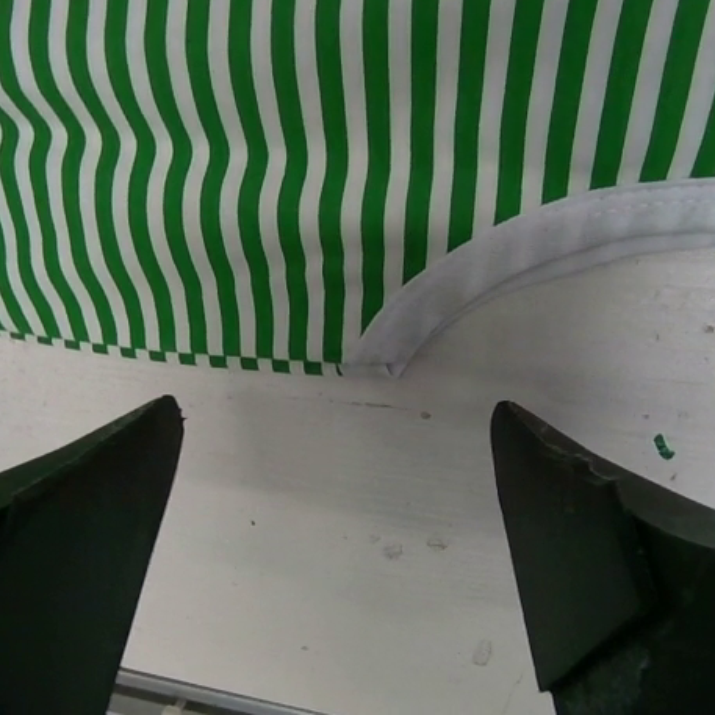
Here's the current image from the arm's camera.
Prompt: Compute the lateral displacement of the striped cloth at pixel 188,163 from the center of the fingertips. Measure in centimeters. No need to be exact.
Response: About 4 centimeters left.

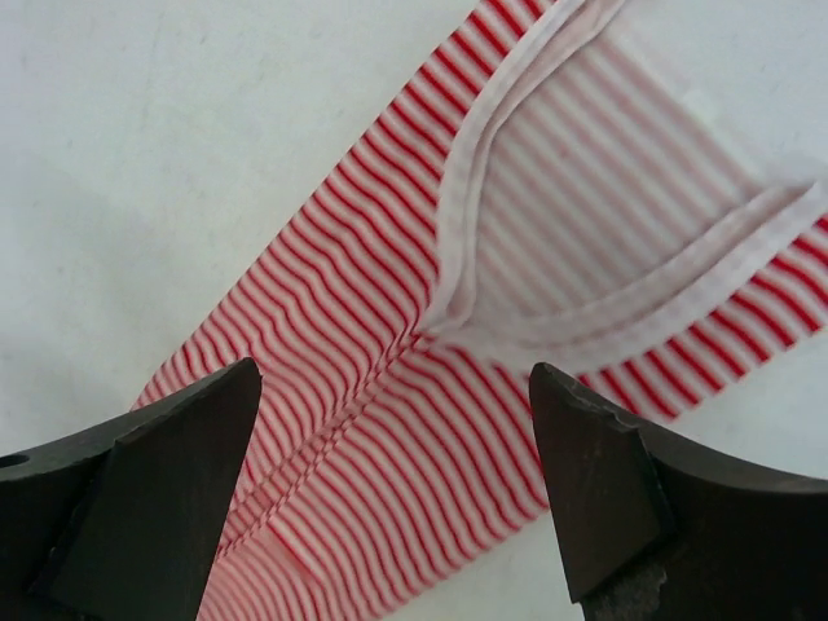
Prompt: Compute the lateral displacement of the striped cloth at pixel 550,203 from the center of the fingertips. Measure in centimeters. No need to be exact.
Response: About 6 centimeters right.

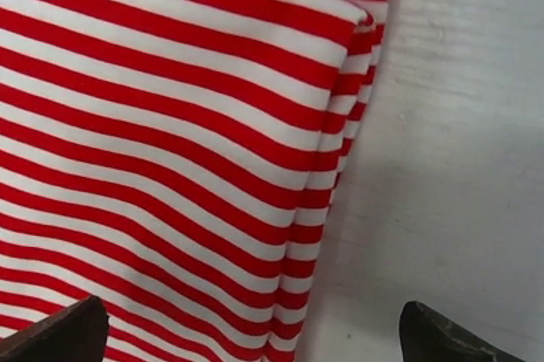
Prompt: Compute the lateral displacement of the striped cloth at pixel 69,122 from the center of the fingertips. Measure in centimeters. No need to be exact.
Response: About 5 centimeters left.

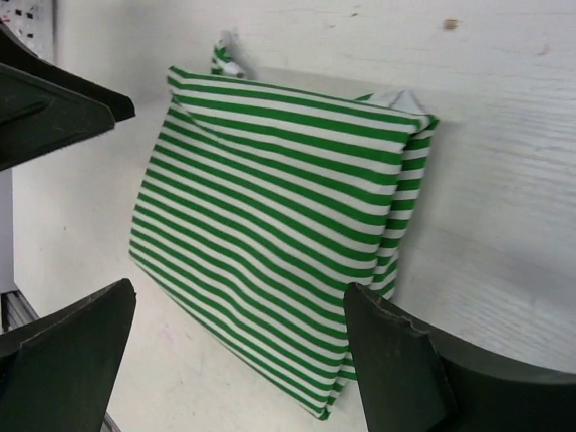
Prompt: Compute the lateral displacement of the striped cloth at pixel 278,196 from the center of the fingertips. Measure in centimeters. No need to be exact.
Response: About 2 centimeters right.

